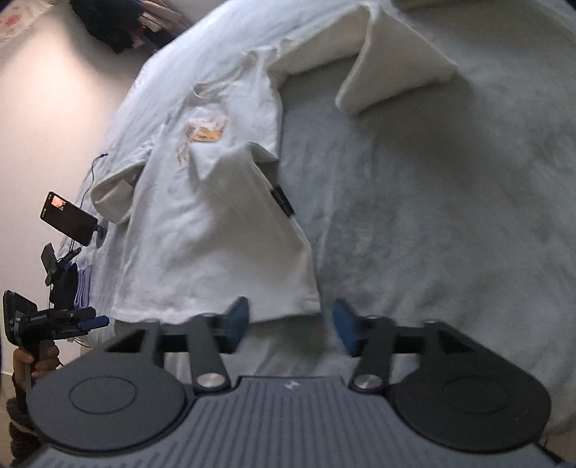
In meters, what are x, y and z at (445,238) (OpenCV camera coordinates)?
(0.102, -0.001, 0.157)

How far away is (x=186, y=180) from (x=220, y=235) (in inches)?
5.63

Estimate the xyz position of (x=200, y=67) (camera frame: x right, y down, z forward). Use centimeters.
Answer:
(-24.0, -45.4, 57.4)

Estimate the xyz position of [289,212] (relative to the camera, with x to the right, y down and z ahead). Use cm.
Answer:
(-0.2, -2.2, 21.5)

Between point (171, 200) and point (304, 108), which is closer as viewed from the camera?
point (304, 108)

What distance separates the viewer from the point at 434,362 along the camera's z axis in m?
0.06

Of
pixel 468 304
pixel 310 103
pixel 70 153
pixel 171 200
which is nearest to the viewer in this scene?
pixel 468 304

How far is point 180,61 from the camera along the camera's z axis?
0.77 meters

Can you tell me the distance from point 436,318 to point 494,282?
44 mm

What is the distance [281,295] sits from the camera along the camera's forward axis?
205 mm

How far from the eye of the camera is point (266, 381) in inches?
2.23

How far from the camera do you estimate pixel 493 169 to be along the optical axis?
14.8cm

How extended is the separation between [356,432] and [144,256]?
38.9 centimetres

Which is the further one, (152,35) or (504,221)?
(152,35)

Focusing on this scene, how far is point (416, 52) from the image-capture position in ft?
0.51

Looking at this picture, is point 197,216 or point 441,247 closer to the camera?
point 441,247

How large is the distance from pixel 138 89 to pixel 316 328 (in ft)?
4.85

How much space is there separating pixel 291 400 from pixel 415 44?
0.761 feet

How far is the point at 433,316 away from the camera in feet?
0.48

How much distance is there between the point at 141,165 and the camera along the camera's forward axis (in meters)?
0.46

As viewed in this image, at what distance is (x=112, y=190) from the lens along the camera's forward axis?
0.44 m

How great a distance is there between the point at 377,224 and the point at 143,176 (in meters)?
0.44

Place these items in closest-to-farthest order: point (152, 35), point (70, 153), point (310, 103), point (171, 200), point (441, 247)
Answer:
point (441, 247), point (310, 103), point (171, 200), point (70, 153), point (152, 35)
